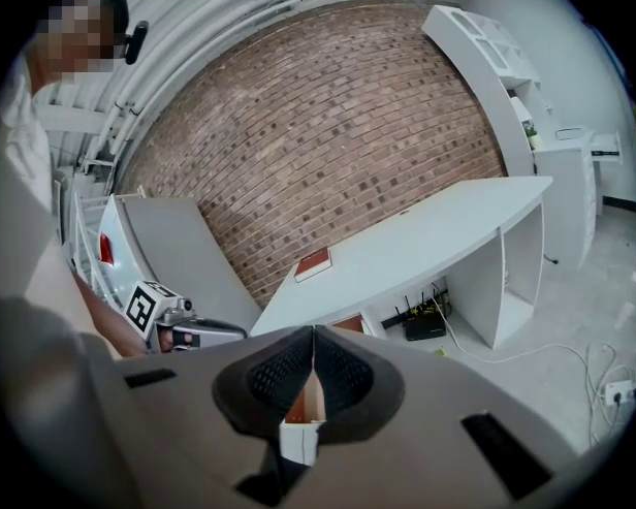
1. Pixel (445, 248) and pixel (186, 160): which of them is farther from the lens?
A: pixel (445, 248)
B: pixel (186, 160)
B
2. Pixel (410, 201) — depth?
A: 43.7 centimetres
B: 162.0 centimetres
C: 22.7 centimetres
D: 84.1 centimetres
D
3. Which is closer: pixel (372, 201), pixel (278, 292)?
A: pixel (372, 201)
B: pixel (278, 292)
B
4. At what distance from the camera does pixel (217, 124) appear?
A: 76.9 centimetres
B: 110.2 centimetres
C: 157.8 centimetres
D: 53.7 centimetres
A
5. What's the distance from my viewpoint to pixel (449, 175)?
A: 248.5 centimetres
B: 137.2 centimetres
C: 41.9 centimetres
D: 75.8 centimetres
D
